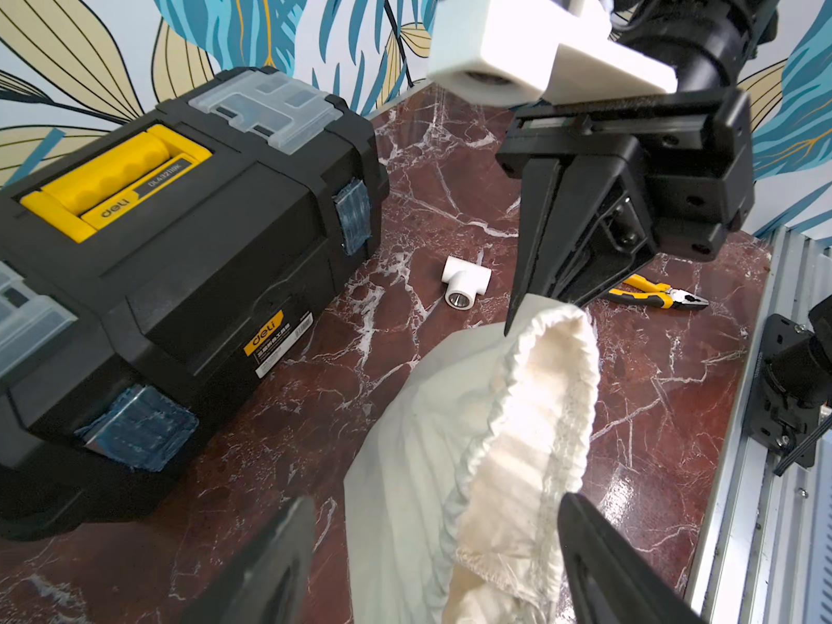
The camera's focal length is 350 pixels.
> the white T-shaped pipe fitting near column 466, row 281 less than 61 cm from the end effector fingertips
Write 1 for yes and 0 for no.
1
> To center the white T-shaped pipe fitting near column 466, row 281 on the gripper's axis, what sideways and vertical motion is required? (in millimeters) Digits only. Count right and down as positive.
40, 84
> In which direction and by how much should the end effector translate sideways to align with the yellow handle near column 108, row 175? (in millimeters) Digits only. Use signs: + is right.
-272
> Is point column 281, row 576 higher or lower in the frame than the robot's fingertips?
lower
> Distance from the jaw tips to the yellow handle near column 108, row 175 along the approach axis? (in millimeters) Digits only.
245
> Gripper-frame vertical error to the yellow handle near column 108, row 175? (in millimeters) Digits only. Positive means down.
-51
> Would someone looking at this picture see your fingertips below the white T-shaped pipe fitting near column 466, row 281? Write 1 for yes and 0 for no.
1
